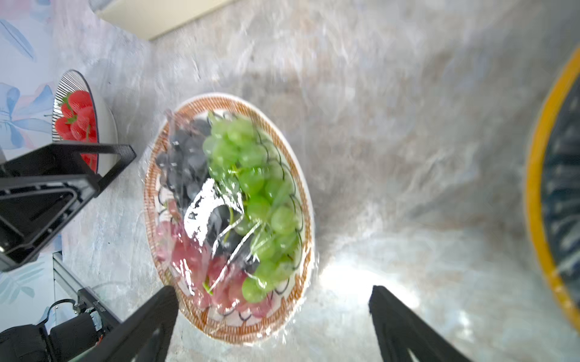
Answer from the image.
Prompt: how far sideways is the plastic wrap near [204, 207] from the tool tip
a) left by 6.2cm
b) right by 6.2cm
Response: a

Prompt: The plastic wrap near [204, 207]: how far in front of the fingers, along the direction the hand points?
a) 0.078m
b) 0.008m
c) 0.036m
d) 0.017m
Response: a

